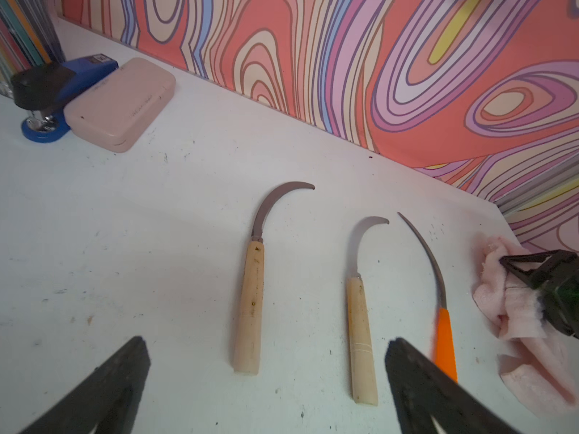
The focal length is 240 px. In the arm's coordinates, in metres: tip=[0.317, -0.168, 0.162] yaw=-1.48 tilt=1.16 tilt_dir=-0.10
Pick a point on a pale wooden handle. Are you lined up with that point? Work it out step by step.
Pale wooden handle: at (246, 351)
Where the gripper would land, going straight down: (191, 383)
Error right in the picture ≈ 0.044 m
Error up in the picture ≈ 0.024 m
Picture right, in the arm's axes = (cos(yaw), sin(yaw)) = (cos(-1.48), sin(-1.48)) = (0.091, -0.996)
Picture up, in the arm's axes = (-sin(yaw), cos(yaw)) = (0.996, 0.091)
Move = error right × picture right + error up × picture up = 0.044 × (0.091, -0.996) + 0.024 × (0.996, 0.091) = (0.028, -0.042) m
Goal = tip + move = (0.317, -0.168) + (0.028, -0.042) = (0.345, -0.210) m
Length of the move = √(0.028² + (-0.042)²) = 0.050 m
Lined up (within 0.02 m)? 0.050 ≥ 0.02, so no
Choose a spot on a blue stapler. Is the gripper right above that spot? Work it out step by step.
Blue stapler: at (49, 85)
Where the gripper would land, going straight down: (191, 383)
Error right in the picture ≈ -0.199 m
Error up in the picture ≈ 0.236 m
Picture right, in the arm's axes = (cos(yaw), sin(yaw)) = (cos(-1.48), sin(-1.48)) = (0.091, -0.996)
Picture up, in the arm's axes = (-sin(yaw), cos(yaw)) = (0.996, 0.091)
Move = error right × picture right + error up × picture up = -0.199 × (0.091, -0.996) + 0.236 × (0.996, 0.091) = (0.217, 0.220) m
Goal = tip + move = (0.317, -0.168) + (0.217, 0.220) = (0.534, 0.052) m
Length of the move = √(0.217² + 0.220²) = 0.309 m
Lined up (within 0.02 m)? 0.309 ≥ 0.02, so no
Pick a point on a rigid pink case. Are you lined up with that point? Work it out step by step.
Rigid pink case: at (111, 113)
Where the gripper would land, going straight down: (191, 383)
Error right in the picture ≈ -0.147 m
Error up in the picture ≈ 0.251 m
Picture right, in the arm's axes = (cos(yaw), sin(yaw)) = (cos(-1.48), sin(-1.48)) = (0.091, -0.996)
Picture up, in the arm's axes = (-sin(yaw), cos(yaw)) = (0.996, 0.091)
Move = error right × picture right + error up × picture up = -0.147 × (0.091, -0.996) + 0.251 × (0.996, 0.091) = (0.237, 0.169) m
Goal = tip + move = (0.317, -0.168) + (0.237, 0.169) = (0.554, 0.001) m
Length of the move = √(0.237² + 0.169²) = 0.291 m
Lined up (within 0.02 m)? 0.291 ≥ 0.02, so no
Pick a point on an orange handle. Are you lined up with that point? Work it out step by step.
Orange handle: at (444, 360)
Where the gripper would land, going straight down: (191, 383)
Error right in the picture ≈ 0.310 m
Error up in the picture ≈ 0.030 m
Picture right, in the arm's axes = (cos(yaw), sin(yaw)) = (cos(-1.48), sin(-1.48)) = (0.091, -0.996)
Picture up, in the arm's axes = (-sin(yaw), cos(yaw)) = (0.996, 0.091)
Move = error right × picture right + error up × picture up = 0.310 × (0.091, -0.996) + 0.030 × (0.996, 0.091) = (0.058, -0.306) m
Goal = tip + move = (0.317, -0.168) + (0.058, -0.306) = (0.375, -0.474) m
Length of the move = √(0.058² + (-0.306)²) = 0.311 m
Lined up (within 0.02 m)? 0.311 ≥ 0.02, so no
